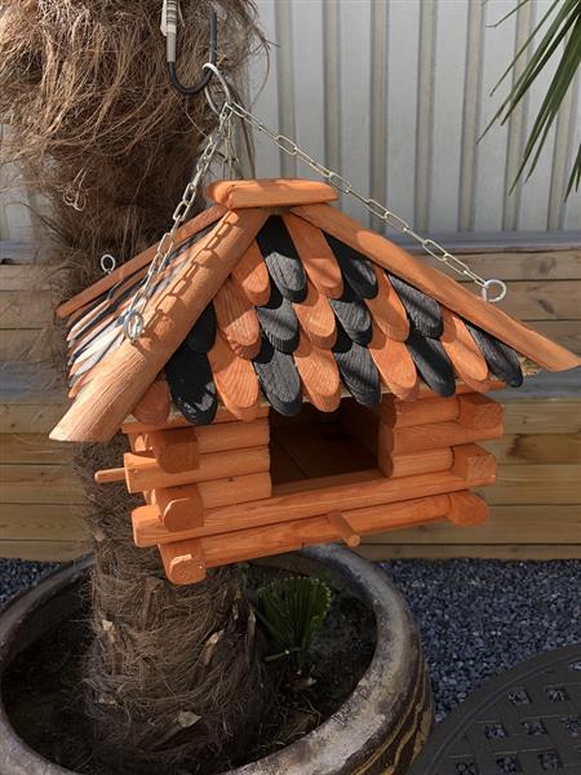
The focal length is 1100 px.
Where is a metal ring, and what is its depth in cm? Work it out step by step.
Pixel: (221, 83)
Endpoints: (212, 62), (220, 114)
Size in the image = sqrt((220 - 212)^2 + (114 - 62)^2) = 53 px
Actual size ≈ 4.0 cm
Distance from the camera = focal length * actual size / size in the image = 1100 * 4.0 / 53 = 83.0 cm
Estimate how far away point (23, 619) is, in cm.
123.2
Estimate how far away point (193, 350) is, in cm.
79.7
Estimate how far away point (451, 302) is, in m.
0.844
